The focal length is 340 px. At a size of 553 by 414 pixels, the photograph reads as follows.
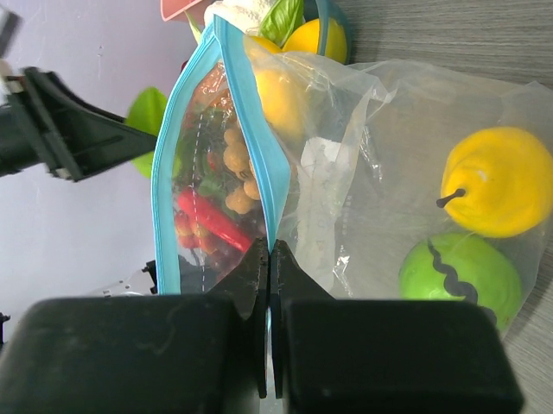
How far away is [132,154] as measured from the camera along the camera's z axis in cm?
31.9

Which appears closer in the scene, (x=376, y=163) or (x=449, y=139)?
(x=449, y=139)

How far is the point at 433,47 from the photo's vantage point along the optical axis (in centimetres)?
29.9

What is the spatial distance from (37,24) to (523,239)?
0.73m

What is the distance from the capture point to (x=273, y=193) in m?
0.14

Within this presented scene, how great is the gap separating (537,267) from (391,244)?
12.2 cm

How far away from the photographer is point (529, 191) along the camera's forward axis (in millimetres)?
213

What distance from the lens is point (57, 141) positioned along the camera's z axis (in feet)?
0.91

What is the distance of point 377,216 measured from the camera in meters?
0.35

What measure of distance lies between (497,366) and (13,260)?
86.1 centimetres

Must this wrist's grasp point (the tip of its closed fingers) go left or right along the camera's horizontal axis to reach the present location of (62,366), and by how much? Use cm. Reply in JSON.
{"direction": "left", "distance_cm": 1.7}

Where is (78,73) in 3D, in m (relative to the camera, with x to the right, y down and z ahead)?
(-0.365, -0.243, 0.612)

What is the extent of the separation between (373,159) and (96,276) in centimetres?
73.2

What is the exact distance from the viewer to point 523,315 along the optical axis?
0.854ft

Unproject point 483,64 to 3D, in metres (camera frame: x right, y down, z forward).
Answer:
(0.165, -0.114, 0.268)

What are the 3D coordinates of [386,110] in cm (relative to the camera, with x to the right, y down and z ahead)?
(10.5, -9.3, 32.6)

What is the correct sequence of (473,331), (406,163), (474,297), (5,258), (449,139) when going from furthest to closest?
(5,258), (406,163), (449,139), (474,297), (473,331)

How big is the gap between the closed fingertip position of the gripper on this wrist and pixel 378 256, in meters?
0.23

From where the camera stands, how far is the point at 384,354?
0.104 feet

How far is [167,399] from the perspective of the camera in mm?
29

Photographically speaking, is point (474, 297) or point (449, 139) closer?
point (474, 297)

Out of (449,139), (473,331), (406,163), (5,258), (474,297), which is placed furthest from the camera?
(5,258)

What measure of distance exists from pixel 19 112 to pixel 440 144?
0.35 meters

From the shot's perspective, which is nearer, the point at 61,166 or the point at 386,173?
the point at 61,166

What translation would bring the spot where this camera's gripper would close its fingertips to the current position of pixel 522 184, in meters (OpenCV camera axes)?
(0.158, -0.032, 0.063)

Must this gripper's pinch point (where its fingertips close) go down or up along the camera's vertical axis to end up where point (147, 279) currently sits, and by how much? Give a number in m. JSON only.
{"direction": "down", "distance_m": 0.096}

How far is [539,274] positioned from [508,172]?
9.5 centimetres
